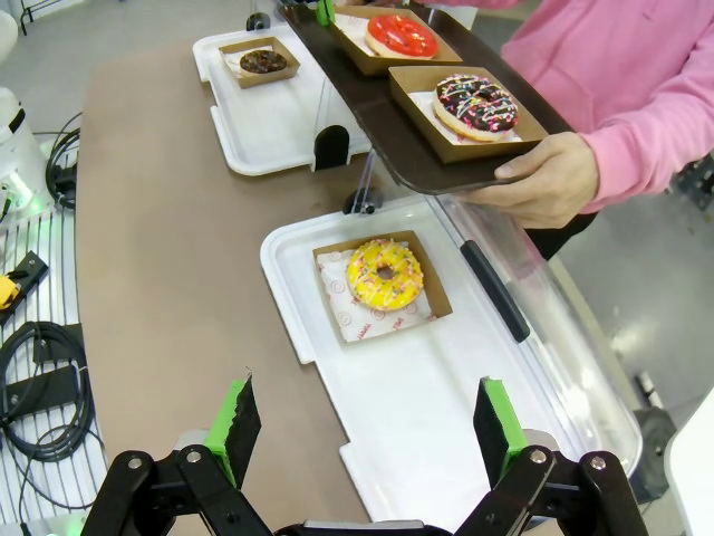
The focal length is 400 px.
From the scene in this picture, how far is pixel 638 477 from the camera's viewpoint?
944 mm

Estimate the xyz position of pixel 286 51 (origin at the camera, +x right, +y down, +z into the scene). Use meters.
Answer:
(-0.145, -0.461, 0.729)

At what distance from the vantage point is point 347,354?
0.47 metres

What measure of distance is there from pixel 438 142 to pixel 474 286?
0.814 feet

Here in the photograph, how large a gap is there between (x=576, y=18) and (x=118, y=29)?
3.24 meters

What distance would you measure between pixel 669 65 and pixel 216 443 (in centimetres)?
66.2

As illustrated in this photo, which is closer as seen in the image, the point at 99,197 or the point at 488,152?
the point at 488,152

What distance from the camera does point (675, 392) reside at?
1561mm

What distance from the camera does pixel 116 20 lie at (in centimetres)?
239.5

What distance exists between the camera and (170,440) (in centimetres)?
38.7

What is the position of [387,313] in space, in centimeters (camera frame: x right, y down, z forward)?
(3.8, 4.5, 49.5)

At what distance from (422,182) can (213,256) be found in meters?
0.30

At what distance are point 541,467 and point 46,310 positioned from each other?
770 millimetres

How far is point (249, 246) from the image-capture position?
52.5 cm

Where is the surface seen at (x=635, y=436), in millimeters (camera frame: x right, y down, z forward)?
(253, 144, 285)

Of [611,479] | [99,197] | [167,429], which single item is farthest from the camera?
[99,197]

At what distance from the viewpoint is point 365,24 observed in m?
0.47

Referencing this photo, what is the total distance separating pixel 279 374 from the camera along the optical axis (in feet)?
1.47

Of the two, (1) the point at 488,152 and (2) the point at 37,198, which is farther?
(2) the point at 37,198

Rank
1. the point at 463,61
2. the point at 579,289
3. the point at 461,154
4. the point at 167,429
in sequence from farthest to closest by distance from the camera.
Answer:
1. the point at 579,289
2. the point at 463,61
3. the point at 167,429
4. the point at 461,154

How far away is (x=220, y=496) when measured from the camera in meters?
0.08

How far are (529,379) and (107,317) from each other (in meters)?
0.55
